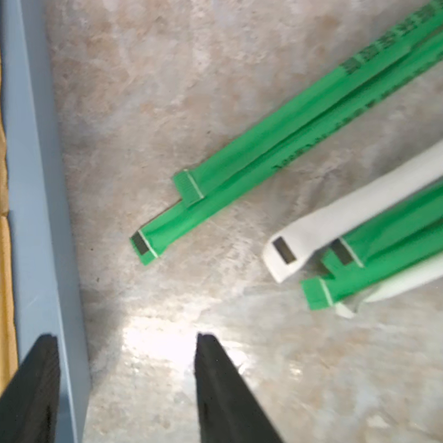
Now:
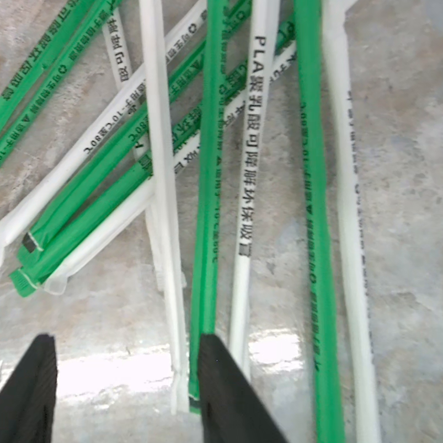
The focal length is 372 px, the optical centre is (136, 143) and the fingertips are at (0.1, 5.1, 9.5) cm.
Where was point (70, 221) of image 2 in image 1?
[405, 241]
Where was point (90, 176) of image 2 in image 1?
out of view
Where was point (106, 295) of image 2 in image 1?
[397, 333]
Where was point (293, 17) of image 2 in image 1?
out of view
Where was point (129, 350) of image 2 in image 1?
[408, 403]
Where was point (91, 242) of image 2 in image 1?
[423, 274]
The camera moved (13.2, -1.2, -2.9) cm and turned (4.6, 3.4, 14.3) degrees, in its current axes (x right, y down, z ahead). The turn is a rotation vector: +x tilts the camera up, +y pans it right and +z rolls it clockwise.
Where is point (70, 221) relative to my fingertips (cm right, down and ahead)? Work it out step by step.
Same point in image 1: (405, 241)
Lens distortion: small
With the camera's turn undone = (405, 241) rotated by (-4.6, -3.4, -14.3) degrees = (396, 203)
Shift in x = 396 − 70 = 326 px
Pixels from centre = 396 − 136 = 260 px
Depth = (focal length × move right − pixels from centre × move ahead) / shift = (372 × 13.2 − 260 × (-2.9)) / 326 = (4910.4 − (-754)) / 326 = 5664.4 / 326 = 17.4 cm
Right of the camera ≈ -3.1 cm
Down from the camera ≈ 3.4 cm
Offset = (right, down, depth) − fingertips = (-3.1, 3.4, 17.4) − (0.1, 5.1, 9.5) = (-3.2, -1.7, 7.9) cm
Between the fingers? no
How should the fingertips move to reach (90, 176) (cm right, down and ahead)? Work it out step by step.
Same point in image 1: out of view, so can't triangulate
Depth ≈ 17.4 cm
Right of the camera ≈ -2.1 cm
Down from the camera ≈ 1.4 cm
Offset = (right, down, depth) − fingertips = (-2.1, 1.4, 17.4) − (0.1, 5.1, 9.5) = (-2.2, -3.7, 7.9) cm
Between the fingers? no
